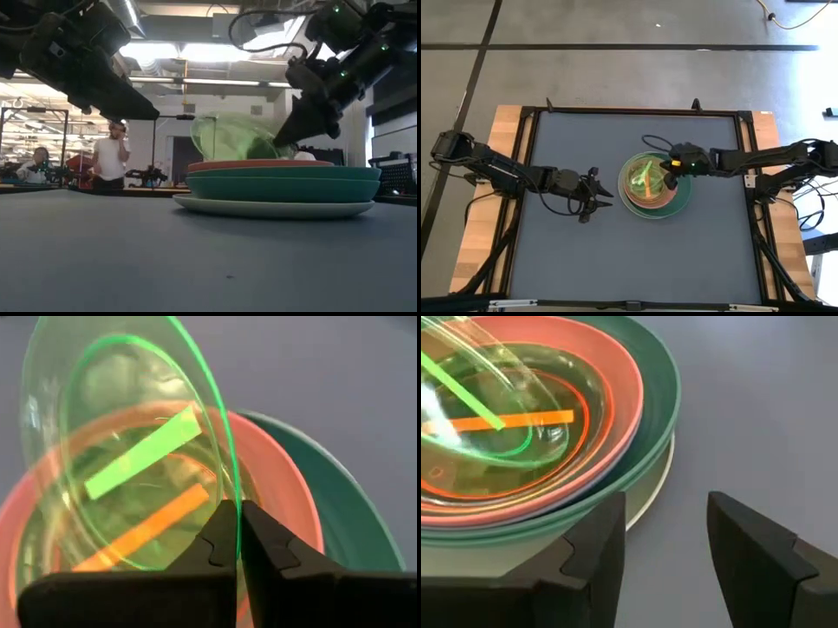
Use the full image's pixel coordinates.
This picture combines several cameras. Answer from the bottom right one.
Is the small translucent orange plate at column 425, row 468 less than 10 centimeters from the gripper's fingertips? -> no
